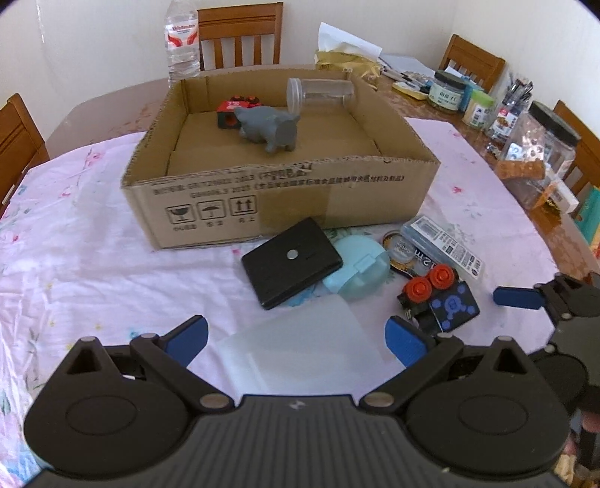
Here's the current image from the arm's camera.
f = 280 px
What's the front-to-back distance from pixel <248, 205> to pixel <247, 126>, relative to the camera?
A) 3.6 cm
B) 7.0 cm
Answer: B)
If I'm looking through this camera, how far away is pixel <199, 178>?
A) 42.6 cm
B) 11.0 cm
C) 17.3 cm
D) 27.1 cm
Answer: C)
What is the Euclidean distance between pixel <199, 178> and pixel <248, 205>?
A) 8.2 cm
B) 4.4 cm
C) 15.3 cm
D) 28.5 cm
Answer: B)
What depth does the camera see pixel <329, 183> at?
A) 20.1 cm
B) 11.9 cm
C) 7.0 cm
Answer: A)
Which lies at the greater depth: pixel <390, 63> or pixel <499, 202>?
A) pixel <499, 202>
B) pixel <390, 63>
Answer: B)
